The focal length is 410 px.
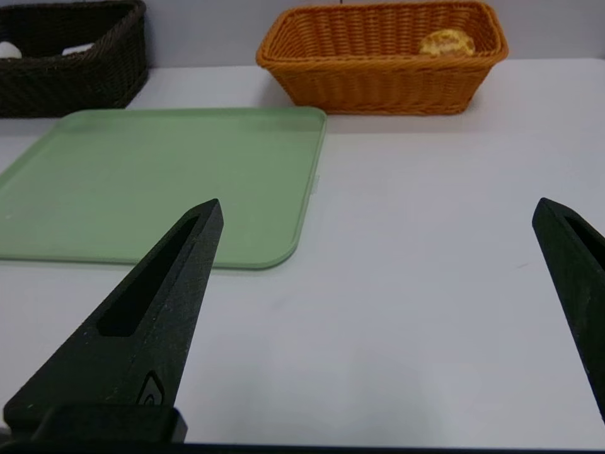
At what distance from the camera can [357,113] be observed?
533mm

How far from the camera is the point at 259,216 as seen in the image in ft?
1.374

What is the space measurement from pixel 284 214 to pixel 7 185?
34.9cm

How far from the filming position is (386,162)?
457 millimetres

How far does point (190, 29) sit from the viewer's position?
0.668 meters

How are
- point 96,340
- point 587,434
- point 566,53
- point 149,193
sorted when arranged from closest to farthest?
1. point 96,340
2. point 587,434
3. point 149,193
4. point 566,53

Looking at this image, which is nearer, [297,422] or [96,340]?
[96,340]

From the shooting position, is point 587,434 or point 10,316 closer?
point 587,434

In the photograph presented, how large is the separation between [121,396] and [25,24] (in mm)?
835

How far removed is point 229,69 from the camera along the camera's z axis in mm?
687

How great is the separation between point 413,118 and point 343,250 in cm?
23.4

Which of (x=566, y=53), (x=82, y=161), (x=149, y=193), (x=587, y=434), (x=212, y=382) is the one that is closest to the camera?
(x=587, y=434)

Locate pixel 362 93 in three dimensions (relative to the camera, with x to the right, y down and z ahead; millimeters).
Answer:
(75, -164, 498)

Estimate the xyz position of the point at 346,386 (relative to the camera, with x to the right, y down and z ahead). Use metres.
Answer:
(0.031, 0.112, 0.285)

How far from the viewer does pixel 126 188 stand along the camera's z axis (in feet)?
1.585

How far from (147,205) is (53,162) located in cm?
17.9

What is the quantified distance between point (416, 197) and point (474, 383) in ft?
0.646

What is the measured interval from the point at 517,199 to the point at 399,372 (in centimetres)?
22.0

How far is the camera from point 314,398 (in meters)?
0.283

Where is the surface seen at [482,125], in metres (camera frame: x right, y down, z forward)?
(0.222, -0.125, 0.484)

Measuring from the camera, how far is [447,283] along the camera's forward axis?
0.332 meters

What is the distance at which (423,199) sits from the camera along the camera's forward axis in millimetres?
407

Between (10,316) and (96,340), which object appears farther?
(10,316)
